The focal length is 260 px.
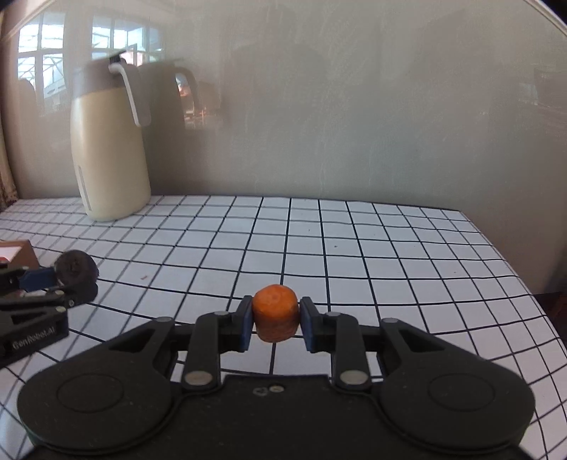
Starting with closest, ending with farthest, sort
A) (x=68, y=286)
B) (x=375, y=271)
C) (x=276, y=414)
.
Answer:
(x=276, y=414) → (x=68, y=286) → (x=375, y=271)

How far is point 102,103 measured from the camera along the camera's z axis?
29.5 cm

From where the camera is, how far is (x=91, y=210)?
0.37 metres

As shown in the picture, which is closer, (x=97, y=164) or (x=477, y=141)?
(x=97, y=164)

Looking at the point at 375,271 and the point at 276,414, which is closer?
the point at 276,414

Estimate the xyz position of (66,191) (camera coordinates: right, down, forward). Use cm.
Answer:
(-54.8, -12.8, 52.3)

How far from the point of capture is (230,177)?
0.48m

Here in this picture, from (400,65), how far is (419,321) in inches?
15.72

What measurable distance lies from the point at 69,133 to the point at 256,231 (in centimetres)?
52.8

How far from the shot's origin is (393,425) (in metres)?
0.04

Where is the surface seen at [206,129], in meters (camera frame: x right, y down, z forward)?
(-0.127, -0.199, 0.434)

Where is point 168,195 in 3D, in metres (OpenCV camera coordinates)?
(-0.203, -0.085, 0.466)

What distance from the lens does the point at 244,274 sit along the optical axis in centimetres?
28.4

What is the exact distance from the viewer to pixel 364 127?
0.41 m

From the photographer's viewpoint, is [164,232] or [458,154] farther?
[458,154]

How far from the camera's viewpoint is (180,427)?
0.04 metres

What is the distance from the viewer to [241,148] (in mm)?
447

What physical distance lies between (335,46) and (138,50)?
361 mm

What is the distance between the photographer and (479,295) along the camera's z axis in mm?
241

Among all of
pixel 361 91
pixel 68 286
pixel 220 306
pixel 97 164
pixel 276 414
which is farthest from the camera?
pixel 361 91

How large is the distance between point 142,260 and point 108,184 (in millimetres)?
161

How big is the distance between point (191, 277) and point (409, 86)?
1.471 ft

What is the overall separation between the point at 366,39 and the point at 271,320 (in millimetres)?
448
